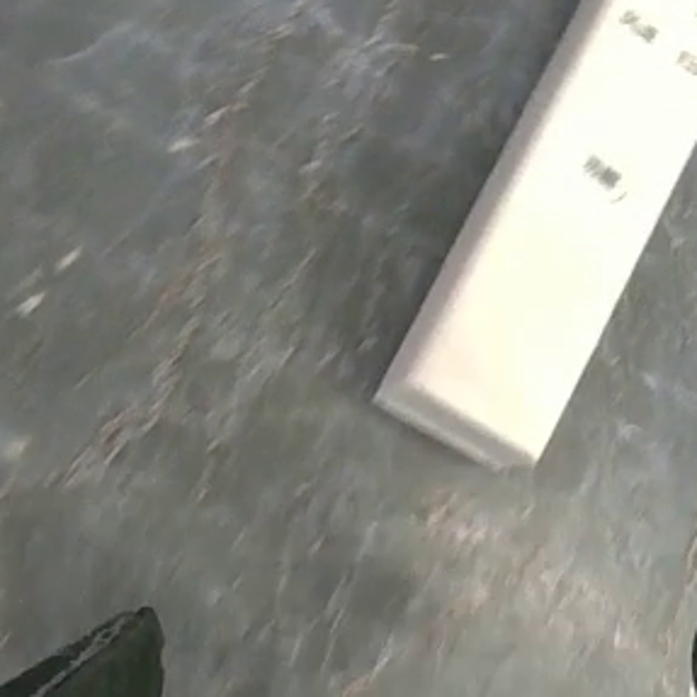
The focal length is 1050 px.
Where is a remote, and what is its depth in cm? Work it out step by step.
Pixel: (567, 200)
Edges: (514, 130), (666, 206)
Apparent size = sqrt((666 - 514)^2 + (206 - 130)^2) = 170 px
Physical size: about 3.2 cm
Depth = focal length * physical size / apparent size = 1050 * 3.2 / 170 = 19.8 cm
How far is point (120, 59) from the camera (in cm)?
19.2
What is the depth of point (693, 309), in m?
0.23
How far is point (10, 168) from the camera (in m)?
0.19
